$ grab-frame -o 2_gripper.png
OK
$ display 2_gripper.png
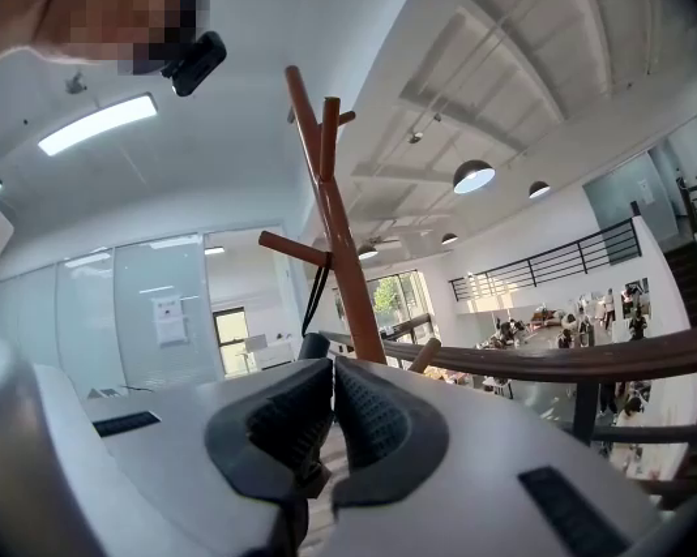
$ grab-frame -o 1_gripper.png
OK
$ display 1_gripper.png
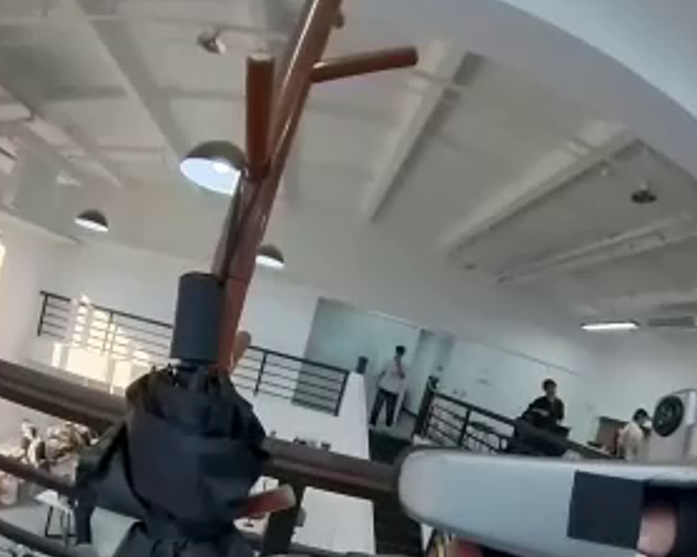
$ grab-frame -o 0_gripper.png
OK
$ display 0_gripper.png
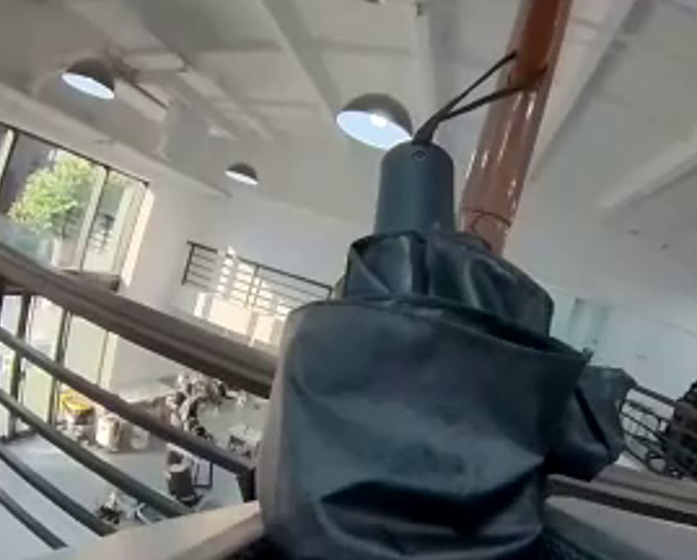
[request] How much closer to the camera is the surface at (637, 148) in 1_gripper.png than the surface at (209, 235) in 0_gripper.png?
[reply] 3.75 m
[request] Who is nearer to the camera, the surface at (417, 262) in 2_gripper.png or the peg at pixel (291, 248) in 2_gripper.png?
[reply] The peg at pixel (291, 248) in 2_gripper.png
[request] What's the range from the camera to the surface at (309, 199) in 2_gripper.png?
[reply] ~1.69 m
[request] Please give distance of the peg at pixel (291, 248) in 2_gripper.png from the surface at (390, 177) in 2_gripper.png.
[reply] ~3.70 m
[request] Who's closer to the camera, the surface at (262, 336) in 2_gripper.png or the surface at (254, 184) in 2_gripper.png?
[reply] The surface at (254, 184) in 2_gripper.png
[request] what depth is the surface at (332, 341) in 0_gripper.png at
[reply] ~0.09 m
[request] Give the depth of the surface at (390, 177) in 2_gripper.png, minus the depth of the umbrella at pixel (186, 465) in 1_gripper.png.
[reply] 3.12 m
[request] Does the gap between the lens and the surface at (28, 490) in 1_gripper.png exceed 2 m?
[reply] Yes
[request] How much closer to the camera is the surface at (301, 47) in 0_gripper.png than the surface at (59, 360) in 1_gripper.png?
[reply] 1.46 m
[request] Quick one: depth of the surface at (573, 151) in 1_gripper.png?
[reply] ~3.34 m
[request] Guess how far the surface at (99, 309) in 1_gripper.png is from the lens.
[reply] ~5.41 m
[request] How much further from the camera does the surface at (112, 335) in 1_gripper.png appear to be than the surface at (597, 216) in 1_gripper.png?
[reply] ~1.38 m
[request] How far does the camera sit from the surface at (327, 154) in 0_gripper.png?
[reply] ~5.89 m
